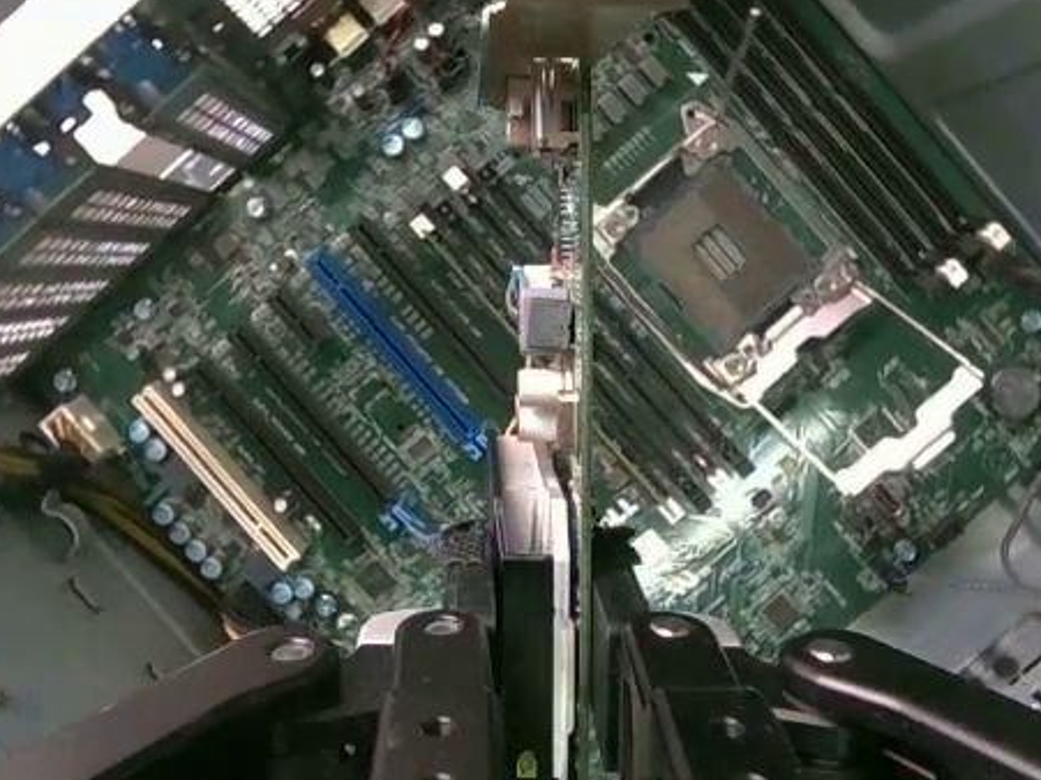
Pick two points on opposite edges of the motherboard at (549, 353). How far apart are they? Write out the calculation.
Real size ≈ 30.4 cm
Edges: (273, 605), (867, 64)
Size in pixels = √((867 - 273)² + (605 - 64)²) = 803 px
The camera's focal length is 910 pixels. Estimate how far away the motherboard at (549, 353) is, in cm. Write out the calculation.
Depth = focal length × real size / size in pixels = 910 × 30.4 / 803 = 34.5 cm
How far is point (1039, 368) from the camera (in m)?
0.342
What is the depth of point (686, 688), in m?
0.093
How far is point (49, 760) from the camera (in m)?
0.079
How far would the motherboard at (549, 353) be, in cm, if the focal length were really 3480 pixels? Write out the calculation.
Depth = focal length × real size / size in pixels = 3480 × 30.4 / 803 = 131.7 cm
